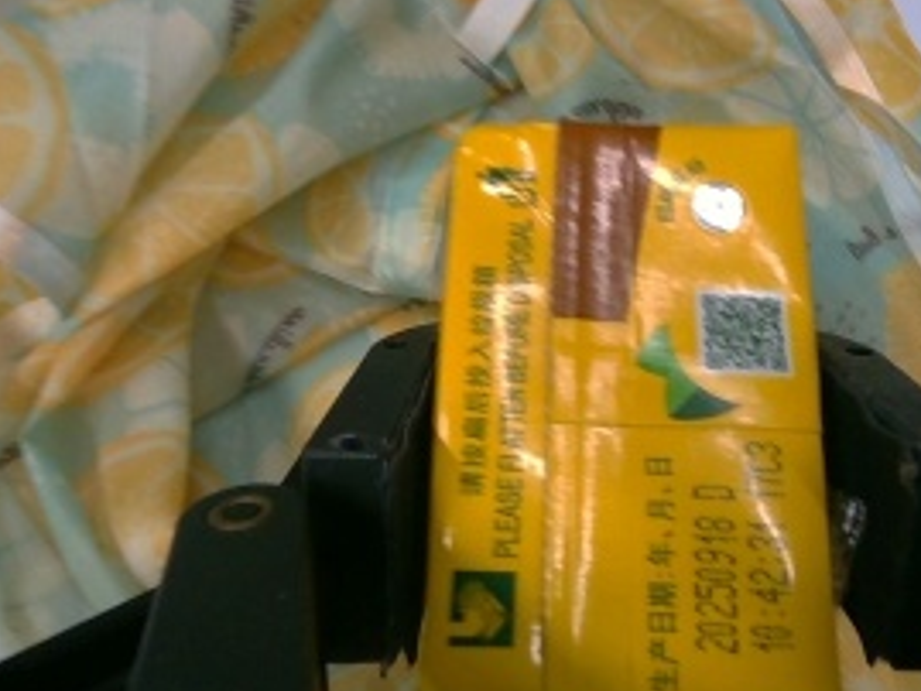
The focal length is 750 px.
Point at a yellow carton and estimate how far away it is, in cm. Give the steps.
Position in the image: (631, 579)
Endpoints: (440, 418), (816, 424)
Apparent span = sqrt((816 - 440)^2 + (424 - 418)^2) = 376 px
True span: about 3.9 cm
Distance = focal length * true span / apparent span = 750 * 3.9 / 376 = 7.8 cm
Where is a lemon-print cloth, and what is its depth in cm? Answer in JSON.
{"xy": [104, 316], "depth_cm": 13.9}
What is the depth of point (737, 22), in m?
0.17
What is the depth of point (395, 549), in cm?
7.1
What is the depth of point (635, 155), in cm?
8.5
